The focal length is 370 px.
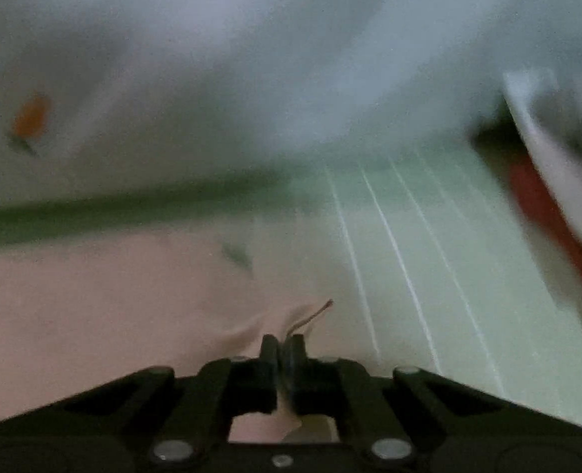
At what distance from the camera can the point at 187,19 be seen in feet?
0.752

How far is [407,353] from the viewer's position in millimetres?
225

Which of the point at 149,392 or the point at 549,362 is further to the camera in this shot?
the point at 549,362

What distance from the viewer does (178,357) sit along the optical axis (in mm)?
229

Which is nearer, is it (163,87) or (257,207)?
(163,87)

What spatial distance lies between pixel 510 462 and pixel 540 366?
0.212m

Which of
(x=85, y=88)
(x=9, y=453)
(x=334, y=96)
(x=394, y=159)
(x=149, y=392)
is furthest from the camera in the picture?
(x=394, y=159)

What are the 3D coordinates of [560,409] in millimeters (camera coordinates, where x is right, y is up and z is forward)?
(174, -109, 173)

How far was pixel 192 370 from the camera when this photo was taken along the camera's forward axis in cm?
22.1

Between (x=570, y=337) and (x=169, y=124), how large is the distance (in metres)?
0.363

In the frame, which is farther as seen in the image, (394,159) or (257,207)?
(394,159)

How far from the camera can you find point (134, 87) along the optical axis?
0.259 meters

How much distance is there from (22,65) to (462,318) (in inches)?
15.55

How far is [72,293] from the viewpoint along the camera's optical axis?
0.284 m

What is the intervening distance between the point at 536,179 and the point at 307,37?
256 mm

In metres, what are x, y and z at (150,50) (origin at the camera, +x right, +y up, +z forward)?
(-0.105, 0.141, 0.241)

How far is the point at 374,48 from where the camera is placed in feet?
0.874

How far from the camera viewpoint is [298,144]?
1.119 ft

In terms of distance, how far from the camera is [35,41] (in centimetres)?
21.0

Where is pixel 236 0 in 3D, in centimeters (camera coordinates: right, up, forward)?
(-3.8, 16.9, 22.5)

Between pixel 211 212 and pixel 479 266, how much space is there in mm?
252

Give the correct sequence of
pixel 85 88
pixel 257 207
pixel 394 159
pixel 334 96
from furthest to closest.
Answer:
pixel 394 159 > pixel 257 207 > pixel 334 96 > pixel 85 88

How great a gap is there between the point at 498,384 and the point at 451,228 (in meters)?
0.157
